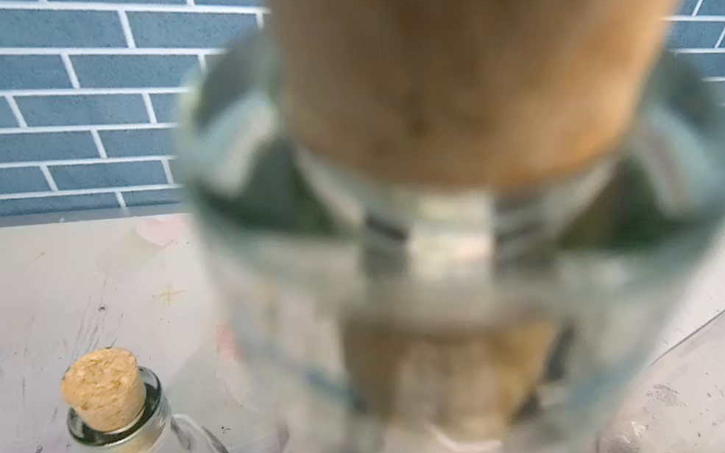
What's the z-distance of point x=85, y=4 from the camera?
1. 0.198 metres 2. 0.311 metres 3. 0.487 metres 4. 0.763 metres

3.

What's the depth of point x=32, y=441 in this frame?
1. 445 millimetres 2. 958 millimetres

1.

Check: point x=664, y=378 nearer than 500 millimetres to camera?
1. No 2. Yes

2.

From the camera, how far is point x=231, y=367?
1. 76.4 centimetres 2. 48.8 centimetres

2.

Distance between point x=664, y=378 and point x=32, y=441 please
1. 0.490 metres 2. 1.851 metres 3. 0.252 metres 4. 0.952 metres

1.

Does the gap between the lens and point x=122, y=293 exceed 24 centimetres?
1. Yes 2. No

1.

